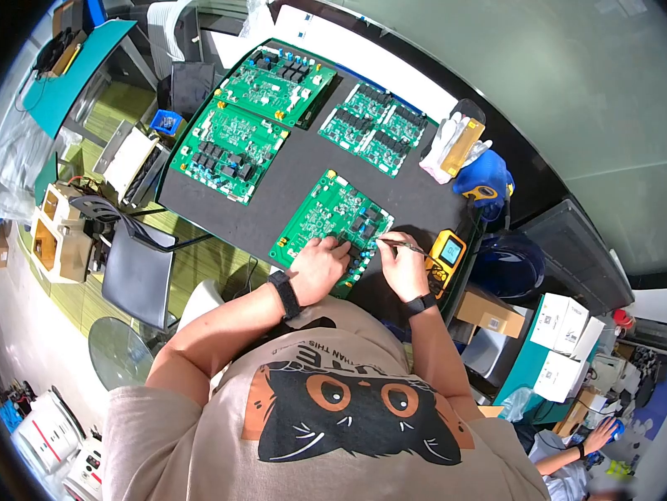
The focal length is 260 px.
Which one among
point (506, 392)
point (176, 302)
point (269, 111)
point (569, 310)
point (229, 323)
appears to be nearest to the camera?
point (229, 323)

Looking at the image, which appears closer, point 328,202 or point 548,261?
point 328,202

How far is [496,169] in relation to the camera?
445mm

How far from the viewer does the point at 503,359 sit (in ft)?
2.901

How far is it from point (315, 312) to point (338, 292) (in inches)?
5.19

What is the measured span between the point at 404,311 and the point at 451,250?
20.4 cm

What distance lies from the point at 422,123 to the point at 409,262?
0.342 m

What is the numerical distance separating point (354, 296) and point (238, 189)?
31.2cm

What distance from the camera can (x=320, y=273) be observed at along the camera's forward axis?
382mm

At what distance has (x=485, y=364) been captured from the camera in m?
0.963

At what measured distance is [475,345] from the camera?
1.082 m

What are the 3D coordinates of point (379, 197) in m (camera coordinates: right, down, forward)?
(0.092, -0.109, 0.512)

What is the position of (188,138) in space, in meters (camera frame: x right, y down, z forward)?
(-0.307, -0.231, 0.437)

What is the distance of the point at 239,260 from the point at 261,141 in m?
0.923

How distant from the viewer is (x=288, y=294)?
0.348 metres

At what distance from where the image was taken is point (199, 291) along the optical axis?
861 mm

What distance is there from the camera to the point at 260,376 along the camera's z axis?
7.81 inches

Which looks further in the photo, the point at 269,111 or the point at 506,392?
the point at 506,392

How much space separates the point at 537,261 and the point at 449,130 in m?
0.545

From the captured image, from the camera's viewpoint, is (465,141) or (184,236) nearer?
(465,141)

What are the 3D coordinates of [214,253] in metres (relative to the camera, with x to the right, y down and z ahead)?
(-0.640, 0.015, 1.265)

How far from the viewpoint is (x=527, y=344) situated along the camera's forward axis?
70.7cm

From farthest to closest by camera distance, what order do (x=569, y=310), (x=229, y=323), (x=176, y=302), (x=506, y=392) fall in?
1. (x=176, y=302)
2. (x=506, y=392)
3. (x=569, y=310)
4. (x=229, y=323)
